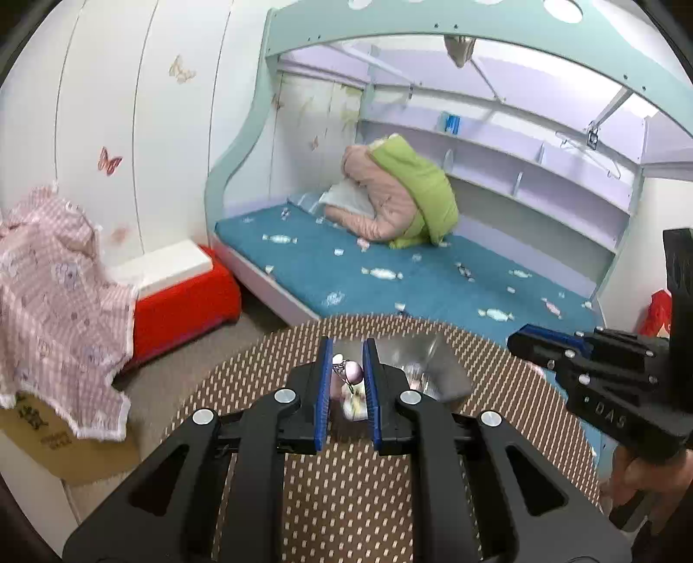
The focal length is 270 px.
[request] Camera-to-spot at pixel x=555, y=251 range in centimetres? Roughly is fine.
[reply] Around 121 centimetres.
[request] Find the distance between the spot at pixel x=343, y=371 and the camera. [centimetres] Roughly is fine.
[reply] Around 12 centimetres.
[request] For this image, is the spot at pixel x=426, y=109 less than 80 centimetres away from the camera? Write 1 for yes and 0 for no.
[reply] 0
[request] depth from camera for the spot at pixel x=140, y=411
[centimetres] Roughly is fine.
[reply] Around 74 centimetres.
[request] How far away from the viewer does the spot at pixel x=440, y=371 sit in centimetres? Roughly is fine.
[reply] Around 30 centimetres.
